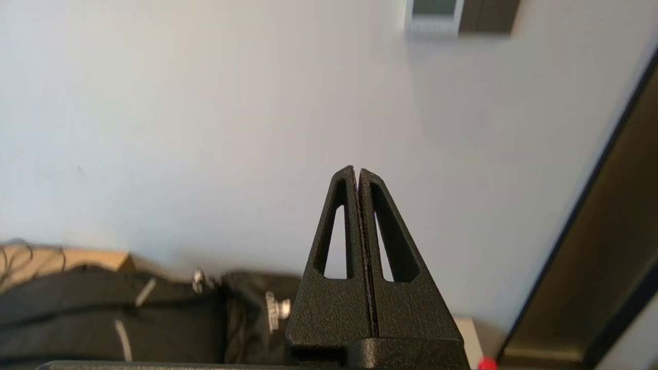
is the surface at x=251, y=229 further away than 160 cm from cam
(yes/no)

No.

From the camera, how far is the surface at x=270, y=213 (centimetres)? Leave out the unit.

74.0

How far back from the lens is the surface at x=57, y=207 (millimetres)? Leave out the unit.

785

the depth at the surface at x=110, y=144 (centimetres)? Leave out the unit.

67.7

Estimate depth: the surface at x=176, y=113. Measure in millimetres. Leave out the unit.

626

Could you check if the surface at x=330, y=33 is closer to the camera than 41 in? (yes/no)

Yes.

